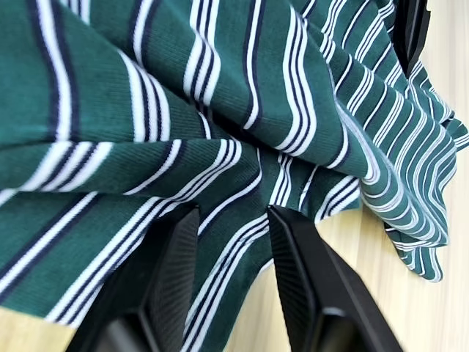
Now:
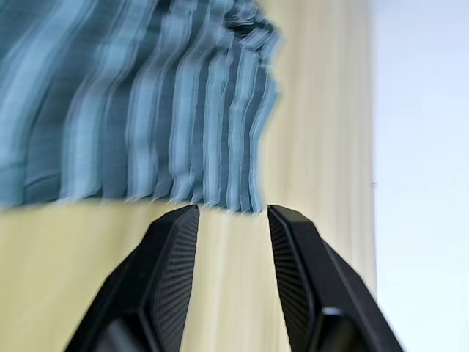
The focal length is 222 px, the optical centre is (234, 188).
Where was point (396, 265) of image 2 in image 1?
out of view
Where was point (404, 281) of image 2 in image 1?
out of view
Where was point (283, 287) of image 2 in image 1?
on the gripper
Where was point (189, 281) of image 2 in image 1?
on the gripper
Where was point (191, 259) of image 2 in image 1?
on the gripper
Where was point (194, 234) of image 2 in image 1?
on the gripper
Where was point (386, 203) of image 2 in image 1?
out of view
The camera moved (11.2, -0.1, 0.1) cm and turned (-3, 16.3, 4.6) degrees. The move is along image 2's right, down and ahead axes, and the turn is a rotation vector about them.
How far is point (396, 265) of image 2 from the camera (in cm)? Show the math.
In image 1: out of view, so can't triangulate
Depth by eye ≈ 54.1 cm
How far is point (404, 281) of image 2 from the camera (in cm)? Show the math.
In image 1: out of view, so can't triangulate
Depth by eye ≈ 52.3 cm
